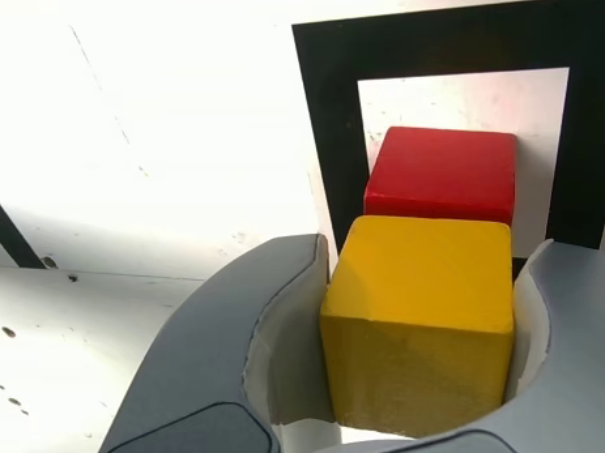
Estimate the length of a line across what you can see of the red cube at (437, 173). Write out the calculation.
True span ~ 4.0 cm
Edges: (373, 169), (516, 179)
Span in the image = sqrt((516 - 373)**2 + (179 - 169)**2) = 143 px
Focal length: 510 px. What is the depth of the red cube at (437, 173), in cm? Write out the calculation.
Depth = focal length * true span / span in the image = 510 * 4.0 / 143 = 14.3 cm
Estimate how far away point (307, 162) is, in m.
0.185
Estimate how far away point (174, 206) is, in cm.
21.9
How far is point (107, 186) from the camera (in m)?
0.220
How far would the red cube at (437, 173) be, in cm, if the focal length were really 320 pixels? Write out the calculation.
Depth = focal length * true span / span in the image = 320 * 4.0 / 143 = 9.0 cm
